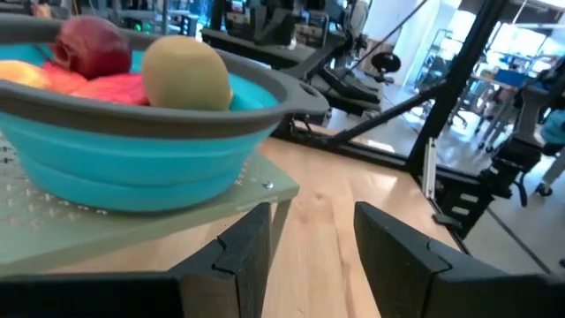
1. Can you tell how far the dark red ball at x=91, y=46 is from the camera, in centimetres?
Around 20 cm.
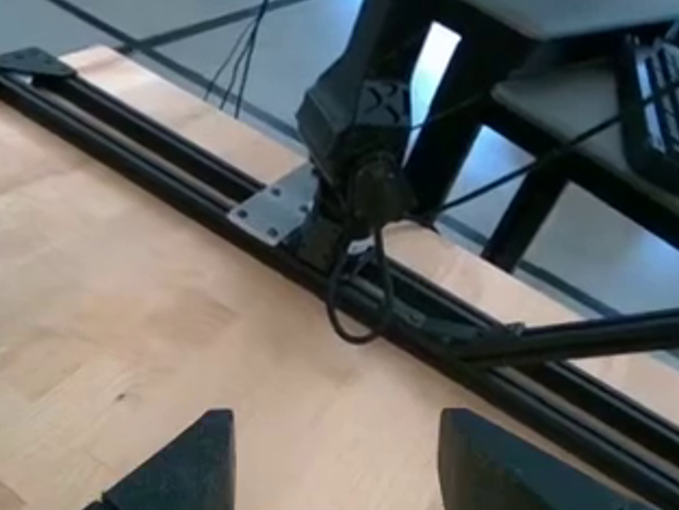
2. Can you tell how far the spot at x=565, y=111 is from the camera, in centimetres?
Around 91 cm.
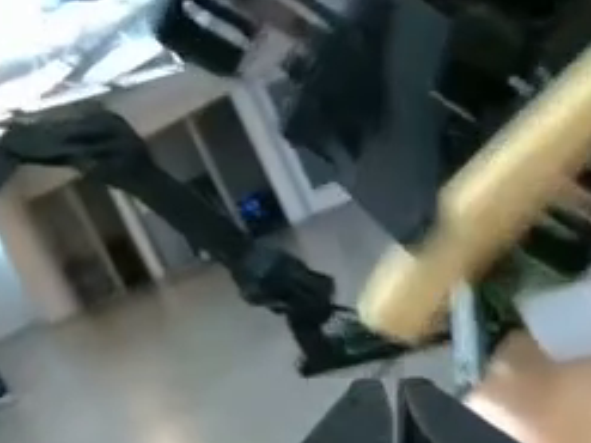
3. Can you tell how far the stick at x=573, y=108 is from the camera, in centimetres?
Around 17 cm.
